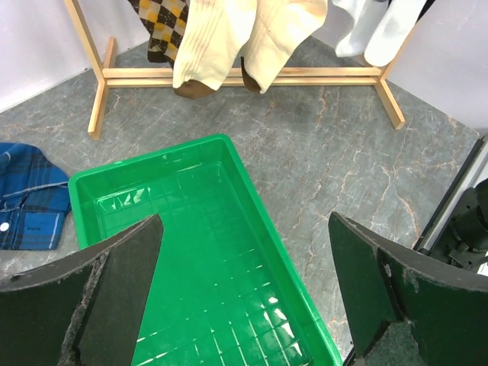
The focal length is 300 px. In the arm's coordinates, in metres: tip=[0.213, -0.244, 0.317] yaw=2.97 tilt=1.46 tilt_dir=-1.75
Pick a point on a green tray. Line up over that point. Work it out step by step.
Green tray: pixel (229, 303)
Where the gripper would land: (230, 321)
Gap right in the picture ≈ -0.002 m
Gap up in the picture ≈ 0.023 m
Picture right, in the arm's axes = (cos(yaw), sin(yaw)) = (cos(2.97), sin(2.97)) = (-0.985, 0.171)
Picture up, in the arm's axes = (-sin(yaw), cos(yaw)) = (-0.171, -0.985)
Move = gap right × picture right + gap up × picture up = -0.002 × (-0.985, 0.171) + 0.023 × (-0.171, -0.985) = (-0.002, -0.023) m
Goal = tip + move = (0.213, -0.244) + (-0.002, -0.023) = (0.211, -0.267) m
Length of the move = √((-0.002)² + (-0.023)²) = 0.023 m
Lined up already (within 0.02 m)? 0.023 ≥ 0.02, so no
